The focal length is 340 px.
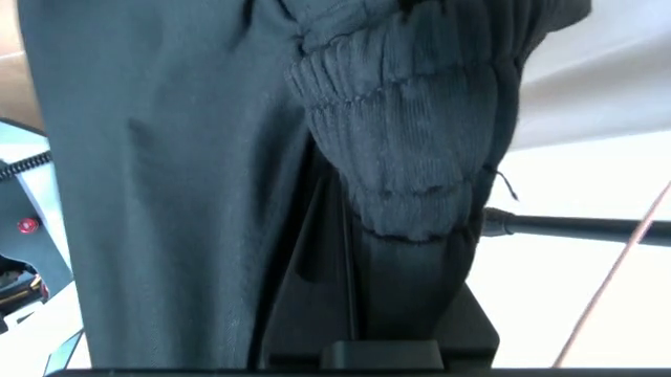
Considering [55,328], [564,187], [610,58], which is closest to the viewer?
[610,58]

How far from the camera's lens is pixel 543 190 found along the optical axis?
1.988ft

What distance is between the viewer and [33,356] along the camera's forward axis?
0.676 meters

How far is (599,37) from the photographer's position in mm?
456

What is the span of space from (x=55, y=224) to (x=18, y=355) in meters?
0.265

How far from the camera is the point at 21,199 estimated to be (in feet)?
2.172

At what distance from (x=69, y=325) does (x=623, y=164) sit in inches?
40.89

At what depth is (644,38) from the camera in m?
0.417

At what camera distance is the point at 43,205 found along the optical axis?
0.674 m

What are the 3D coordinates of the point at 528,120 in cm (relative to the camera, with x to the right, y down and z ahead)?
(34.2, -11.6, 58.4)

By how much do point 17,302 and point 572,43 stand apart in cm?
118.3

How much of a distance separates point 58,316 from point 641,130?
3.446 feet

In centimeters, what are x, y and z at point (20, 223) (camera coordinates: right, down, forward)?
(-61.6, 7.2, 65.8)

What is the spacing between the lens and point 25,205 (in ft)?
2.181

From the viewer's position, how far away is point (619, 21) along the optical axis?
423 millimetres

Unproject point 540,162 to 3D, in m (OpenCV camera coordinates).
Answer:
(0.352, -0.042, 0.567)

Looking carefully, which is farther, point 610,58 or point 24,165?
point 24,165

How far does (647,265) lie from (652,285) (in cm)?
3.4

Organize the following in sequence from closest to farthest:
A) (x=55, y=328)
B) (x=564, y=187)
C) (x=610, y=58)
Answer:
(x=610, y=58) → (x=564, y=187) → (x=55, y=328)

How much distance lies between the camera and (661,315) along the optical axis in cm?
52.1

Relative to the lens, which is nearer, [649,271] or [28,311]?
[649,271]

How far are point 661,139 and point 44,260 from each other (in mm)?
1046
